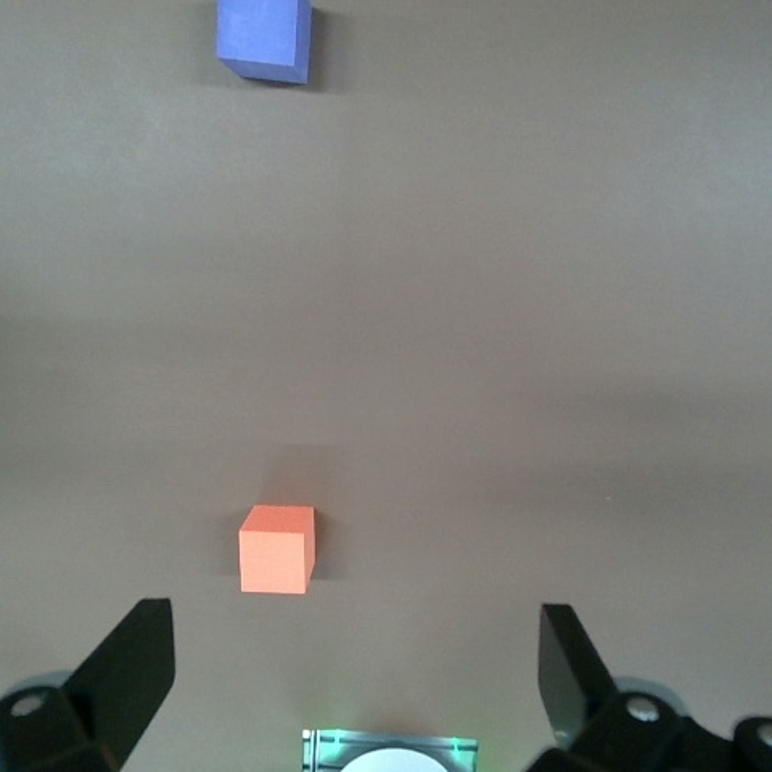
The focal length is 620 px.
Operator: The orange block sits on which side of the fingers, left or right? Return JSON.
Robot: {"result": "left"}
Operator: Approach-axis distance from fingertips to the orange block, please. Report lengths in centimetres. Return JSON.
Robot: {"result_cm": 39.8}
